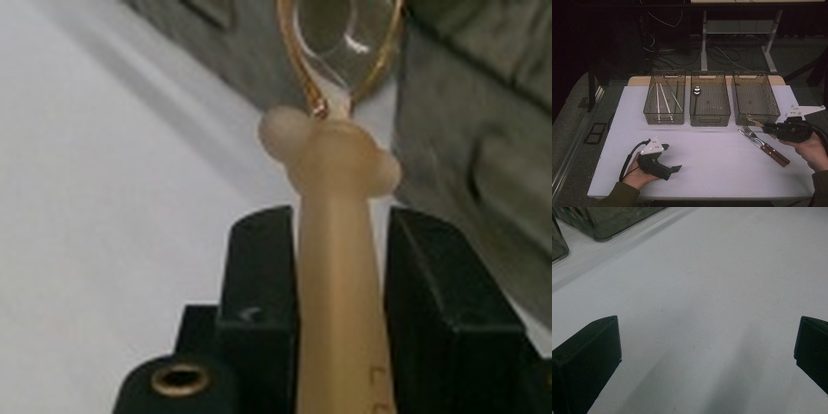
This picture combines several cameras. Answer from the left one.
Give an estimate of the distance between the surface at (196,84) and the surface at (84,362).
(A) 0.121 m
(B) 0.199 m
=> A
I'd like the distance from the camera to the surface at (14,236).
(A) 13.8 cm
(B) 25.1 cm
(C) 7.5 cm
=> B
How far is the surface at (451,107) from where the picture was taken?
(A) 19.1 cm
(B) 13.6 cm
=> A
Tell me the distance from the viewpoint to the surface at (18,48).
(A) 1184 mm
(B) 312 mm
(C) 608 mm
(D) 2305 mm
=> B
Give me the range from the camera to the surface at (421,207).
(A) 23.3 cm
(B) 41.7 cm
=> A
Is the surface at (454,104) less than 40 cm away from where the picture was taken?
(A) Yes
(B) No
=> A
